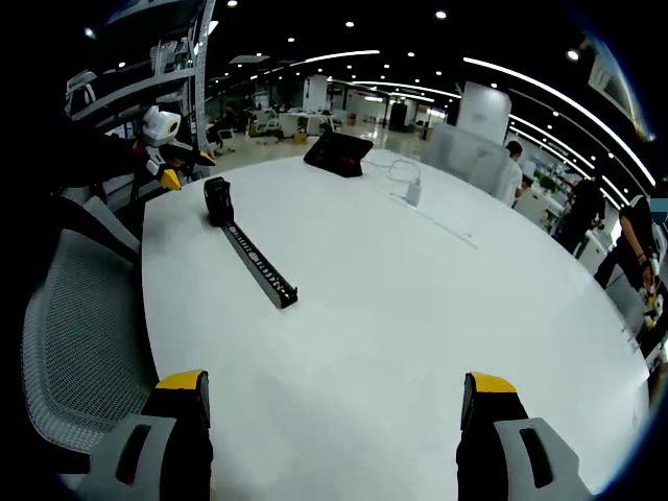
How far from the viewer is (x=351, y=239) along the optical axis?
0.376 m

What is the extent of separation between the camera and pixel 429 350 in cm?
23.1

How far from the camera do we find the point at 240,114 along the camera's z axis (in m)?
4.124

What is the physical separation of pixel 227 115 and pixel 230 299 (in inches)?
224.38

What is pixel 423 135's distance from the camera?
453.2cm

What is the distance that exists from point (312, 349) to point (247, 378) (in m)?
0.077

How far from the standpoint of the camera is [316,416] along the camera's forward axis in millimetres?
172

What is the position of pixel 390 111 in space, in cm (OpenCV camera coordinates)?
(148.6, -417.9, 475.3)

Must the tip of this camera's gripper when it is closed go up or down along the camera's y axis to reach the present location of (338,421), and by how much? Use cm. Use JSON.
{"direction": "down", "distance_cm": 8.3}

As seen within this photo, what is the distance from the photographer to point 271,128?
4.073 metres

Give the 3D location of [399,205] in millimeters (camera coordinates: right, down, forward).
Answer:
(152, -146, 499)

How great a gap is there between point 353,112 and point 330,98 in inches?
30.96

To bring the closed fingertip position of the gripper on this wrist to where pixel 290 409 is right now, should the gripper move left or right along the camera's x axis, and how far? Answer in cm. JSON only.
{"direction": "left", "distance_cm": 4.6}

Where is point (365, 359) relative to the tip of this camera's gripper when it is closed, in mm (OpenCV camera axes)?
(28, 38, 96)

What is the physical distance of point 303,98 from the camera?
15.333ft

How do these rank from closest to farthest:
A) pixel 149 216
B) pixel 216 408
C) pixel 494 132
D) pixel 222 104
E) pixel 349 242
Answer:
pixel 216 408 → pixel 349 242 → pixel 149 216 → pixel 494 132 → pixel 222 104

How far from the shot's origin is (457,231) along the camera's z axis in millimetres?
441

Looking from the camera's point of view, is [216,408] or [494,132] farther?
[494,132]

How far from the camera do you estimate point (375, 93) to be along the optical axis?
184.18 inches

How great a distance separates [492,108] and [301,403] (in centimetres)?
517.3

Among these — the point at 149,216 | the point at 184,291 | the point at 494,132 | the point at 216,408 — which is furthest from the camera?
the point at 494,132

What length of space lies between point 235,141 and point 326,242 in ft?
15.931

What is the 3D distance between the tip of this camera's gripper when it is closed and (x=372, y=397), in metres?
0.099

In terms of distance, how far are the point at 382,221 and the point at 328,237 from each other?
12.7 cm

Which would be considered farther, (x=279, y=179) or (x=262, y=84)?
(x=262, y=84)

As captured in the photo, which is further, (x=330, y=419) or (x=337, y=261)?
(x=337, y=261)

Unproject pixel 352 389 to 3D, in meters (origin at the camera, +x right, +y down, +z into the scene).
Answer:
(0.016, 0.123, 0.195)
